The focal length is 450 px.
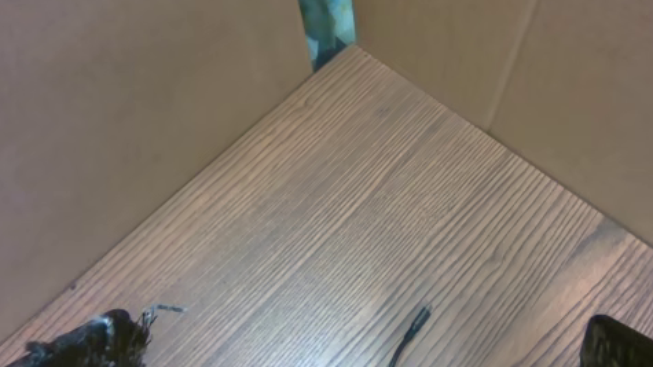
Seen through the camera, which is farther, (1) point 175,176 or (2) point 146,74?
(1) point 175,176

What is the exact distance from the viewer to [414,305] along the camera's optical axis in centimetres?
44.5

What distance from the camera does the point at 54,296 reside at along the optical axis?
1.645 ft

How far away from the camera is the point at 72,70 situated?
1.177 feet

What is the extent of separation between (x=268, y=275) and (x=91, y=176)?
0.195 meters

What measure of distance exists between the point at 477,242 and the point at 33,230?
16.77 inches

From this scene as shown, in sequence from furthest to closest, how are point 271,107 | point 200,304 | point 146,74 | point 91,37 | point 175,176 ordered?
1. point 271,107
2. point 175,176
3. point 200,304
4. point 146,74
5. point 91,37

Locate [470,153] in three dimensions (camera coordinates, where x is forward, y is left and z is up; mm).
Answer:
(505, -168, 35)

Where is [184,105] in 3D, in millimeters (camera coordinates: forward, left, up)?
(463, 142, 79)

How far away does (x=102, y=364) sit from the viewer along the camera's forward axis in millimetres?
87

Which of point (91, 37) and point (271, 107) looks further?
point (271, 107)

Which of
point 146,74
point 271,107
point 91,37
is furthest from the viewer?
point 271,107

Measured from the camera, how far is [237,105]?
0.518 m

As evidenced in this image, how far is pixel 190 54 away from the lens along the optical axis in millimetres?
427

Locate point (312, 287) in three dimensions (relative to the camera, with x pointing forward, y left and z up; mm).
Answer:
(468, 13, -108)

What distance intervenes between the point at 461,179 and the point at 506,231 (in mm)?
76

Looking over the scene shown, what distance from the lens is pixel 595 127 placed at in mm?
373

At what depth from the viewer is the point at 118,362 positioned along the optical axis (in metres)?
0.093

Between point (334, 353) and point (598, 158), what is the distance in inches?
12.39

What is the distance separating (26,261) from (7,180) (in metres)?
0.103

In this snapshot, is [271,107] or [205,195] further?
[271,107]

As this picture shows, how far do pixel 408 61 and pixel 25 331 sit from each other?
51.0 cm

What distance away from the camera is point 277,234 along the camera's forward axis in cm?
49.9
